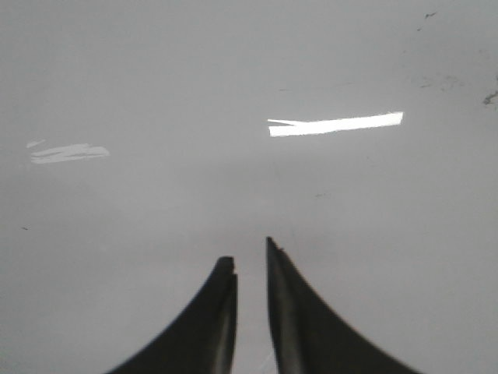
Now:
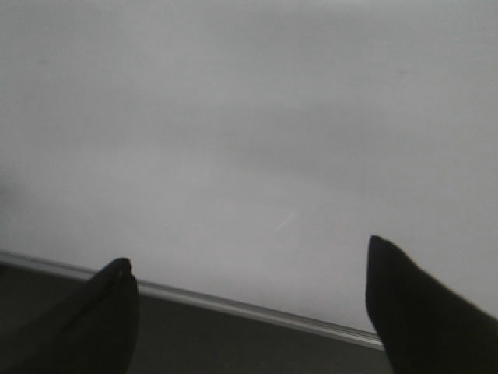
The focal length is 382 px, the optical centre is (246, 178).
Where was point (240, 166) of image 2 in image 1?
hidden
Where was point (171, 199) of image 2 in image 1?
[139, 342]
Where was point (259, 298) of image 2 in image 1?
out of view
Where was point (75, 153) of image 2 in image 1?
[46, 314]
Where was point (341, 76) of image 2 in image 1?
[267, 208]
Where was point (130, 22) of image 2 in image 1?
[95, 192]
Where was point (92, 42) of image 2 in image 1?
[64, 212]
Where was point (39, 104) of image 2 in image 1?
[14, 273]
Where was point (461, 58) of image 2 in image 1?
[349, 182]
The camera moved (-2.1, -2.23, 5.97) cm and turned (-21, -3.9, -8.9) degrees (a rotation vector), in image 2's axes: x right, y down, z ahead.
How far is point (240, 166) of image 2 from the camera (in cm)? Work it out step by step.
In image 1: hidden, so can't triangulate
Estimated depth ≈ 33.7 cm
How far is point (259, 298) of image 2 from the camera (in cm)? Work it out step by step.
In image 1: out of view, so can't triangulate
Estimated depth ≈ 41.0 cm
